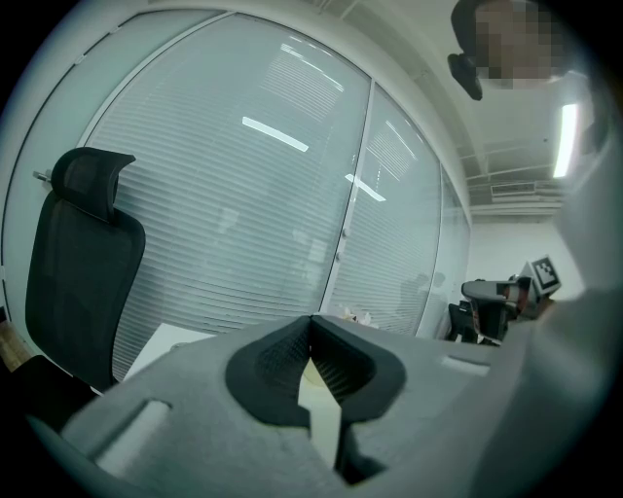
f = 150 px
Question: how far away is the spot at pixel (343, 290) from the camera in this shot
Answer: 0.595 m from the camera.

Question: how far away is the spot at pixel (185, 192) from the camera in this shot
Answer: 0.328 m from the camera.

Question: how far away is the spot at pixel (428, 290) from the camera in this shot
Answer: 1.066 m from the camera.

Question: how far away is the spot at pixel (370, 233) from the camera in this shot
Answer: 0.649 m from the camera.

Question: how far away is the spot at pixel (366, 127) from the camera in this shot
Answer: 0.619 m from the camera.

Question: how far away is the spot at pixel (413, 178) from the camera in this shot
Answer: 0.845 m from the camera.

